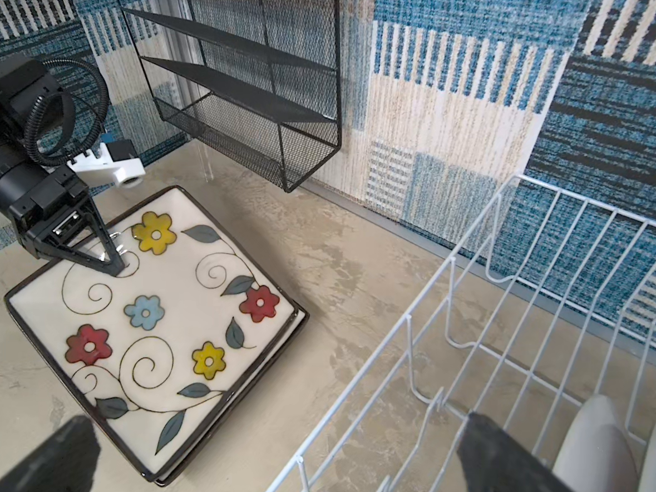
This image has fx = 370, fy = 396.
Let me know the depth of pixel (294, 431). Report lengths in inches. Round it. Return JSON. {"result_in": 15}
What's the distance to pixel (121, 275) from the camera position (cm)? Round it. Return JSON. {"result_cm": 40}
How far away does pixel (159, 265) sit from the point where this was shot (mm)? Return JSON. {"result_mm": 418}
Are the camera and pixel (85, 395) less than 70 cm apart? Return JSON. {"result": true}
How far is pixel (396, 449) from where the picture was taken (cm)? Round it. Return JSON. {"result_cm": 38}
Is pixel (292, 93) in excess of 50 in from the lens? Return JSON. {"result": false}
